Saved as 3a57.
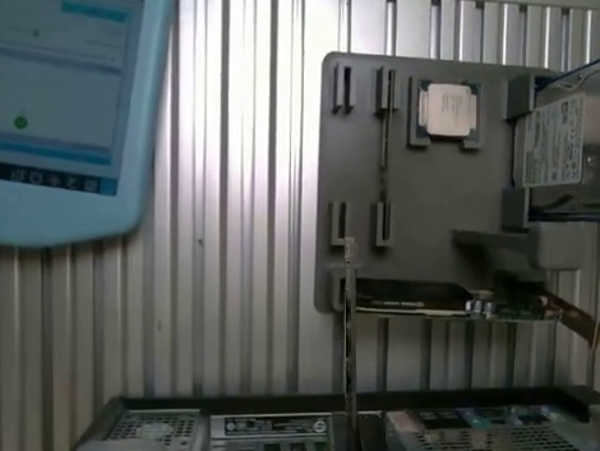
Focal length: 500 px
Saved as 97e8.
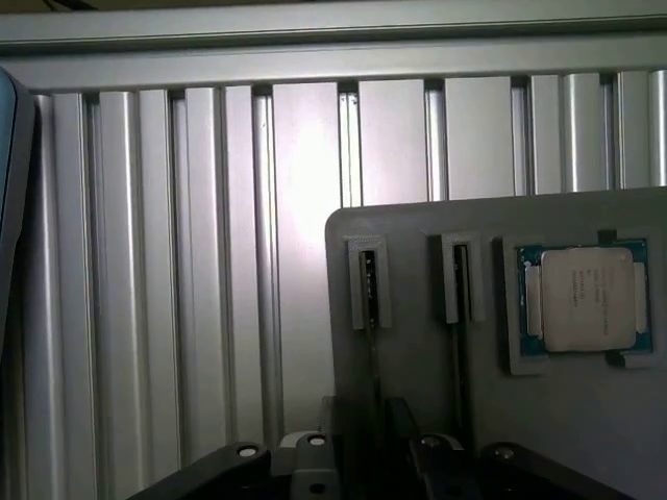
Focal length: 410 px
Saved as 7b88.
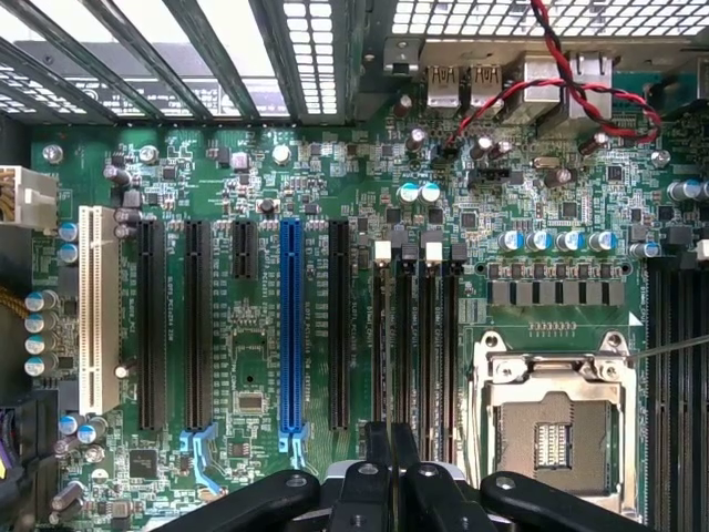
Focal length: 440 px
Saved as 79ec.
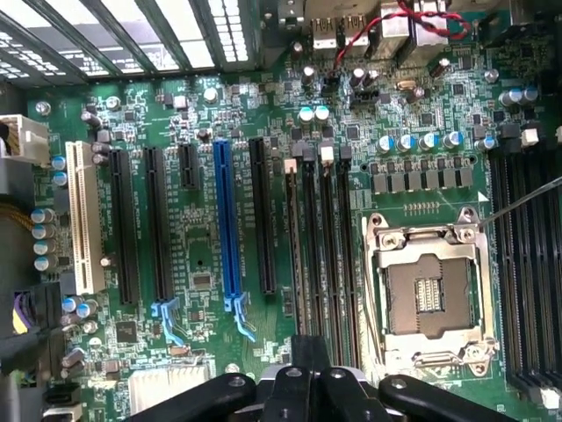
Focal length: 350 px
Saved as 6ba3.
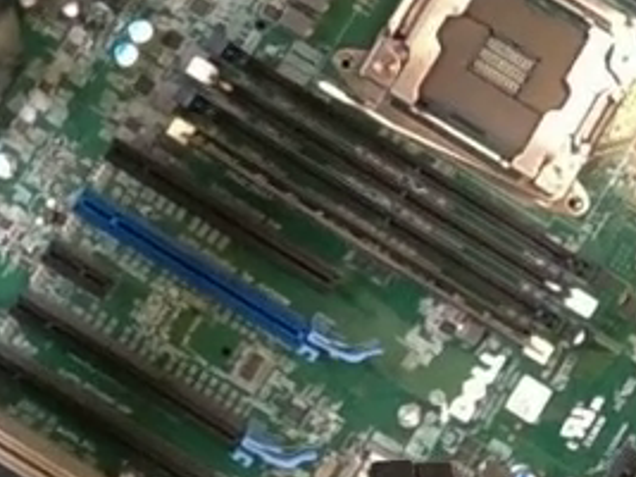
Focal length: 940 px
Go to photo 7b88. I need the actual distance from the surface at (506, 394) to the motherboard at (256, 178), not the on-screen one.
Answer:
approximately 14.5 centimeters
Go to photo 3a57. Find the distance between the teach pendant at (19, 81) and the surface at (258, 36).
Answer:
approximately 18.4 centimeters
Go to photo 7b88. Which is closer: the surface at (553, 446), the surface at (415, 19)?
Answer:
the surface at (415, 19)
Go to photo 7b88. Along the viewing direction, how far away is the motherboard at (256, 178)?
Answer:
approximately 19.2 centimeters
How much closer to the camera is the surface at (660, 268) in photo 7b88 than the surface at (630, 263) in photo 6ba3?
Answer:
13.7 centimeters
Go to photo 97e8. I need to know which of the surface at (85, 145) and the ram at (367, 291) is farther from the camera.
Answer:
the surface at (85, 145)
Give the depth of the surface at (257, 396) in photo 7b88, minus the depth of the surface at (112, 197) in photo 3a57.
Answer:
-18.2 centimeters
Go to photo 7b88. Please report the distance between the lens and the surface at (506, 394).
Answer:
approximately 19.1 centimeters
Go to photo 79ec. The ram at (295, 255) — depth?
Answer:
approximately 20.5 centimeters
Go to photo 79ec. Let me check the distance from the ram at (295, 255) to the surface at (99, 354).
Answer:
approximately 13.2 centimeters
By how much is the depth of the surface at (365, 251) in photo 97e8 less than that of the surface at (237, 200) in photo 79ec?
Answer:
4.4 centimeters
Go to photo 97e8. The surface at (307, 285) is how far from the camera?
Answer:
approximately 18.6 centimeters
